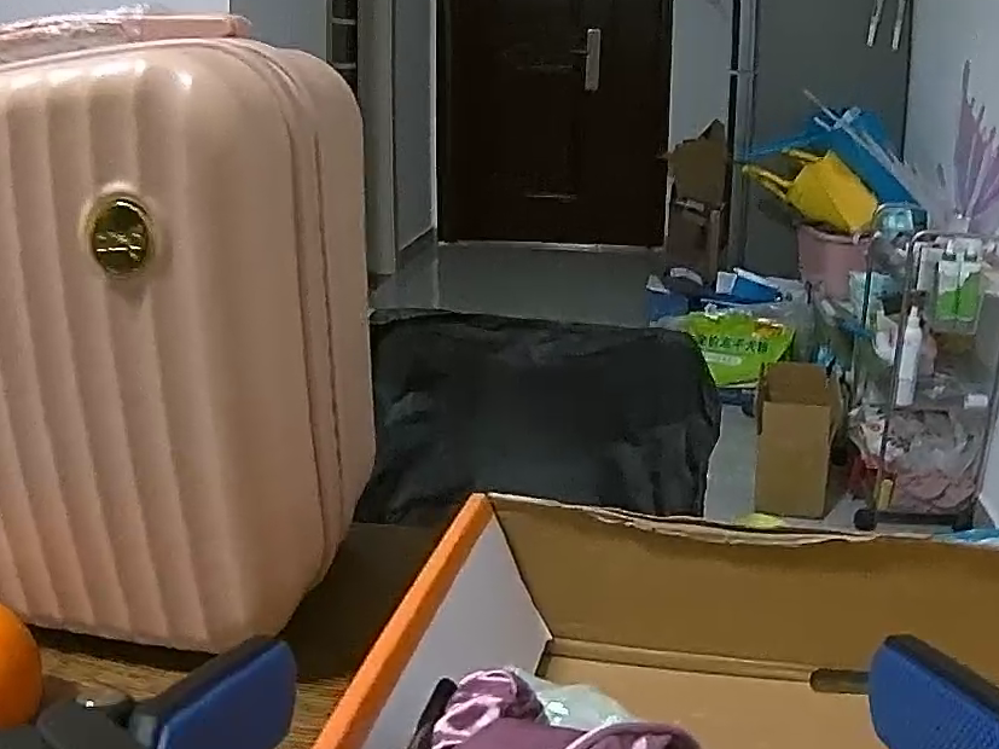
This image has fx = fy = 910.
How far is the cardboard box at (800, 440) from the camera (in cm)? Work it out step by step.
Real size ~ 17.0 cm
Endpoints: (757, 437), (832, 443)
Apparent size = sqrt((832 - 757)**2 + (443 - 437)**2) = 75 px
Distance from the camera = focal length * real size / apparent size = 910 * 17.0 / 75 = 206.3 cm
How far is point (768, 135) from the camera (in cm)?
267.4
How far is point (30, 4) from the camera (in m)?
2.180
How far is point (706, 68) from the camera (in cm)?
426.0
